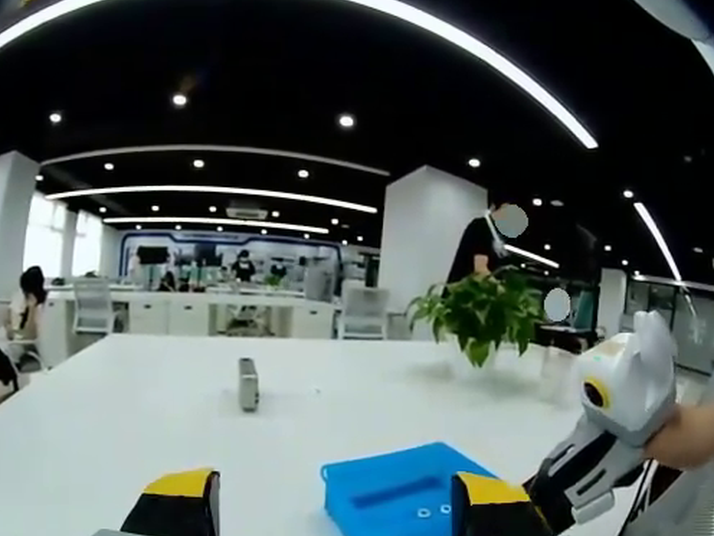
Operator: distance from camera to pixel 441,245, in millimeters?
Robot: 3333 mm or so.
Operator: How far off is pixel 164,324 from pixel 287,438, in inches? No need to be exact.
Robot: ~96 in
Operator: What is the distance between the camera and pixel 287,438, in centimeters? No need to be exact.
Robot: Pixel 287,438 sits about 39 cm away.
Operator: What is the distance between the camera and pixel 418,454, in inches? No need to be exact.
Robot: Somewhere near 12 in.
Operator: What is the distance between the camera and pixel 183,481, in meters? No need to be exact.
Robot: Around 0.07 m.
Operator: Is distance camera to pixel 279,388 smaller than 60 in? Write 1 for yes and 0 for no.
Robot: 1
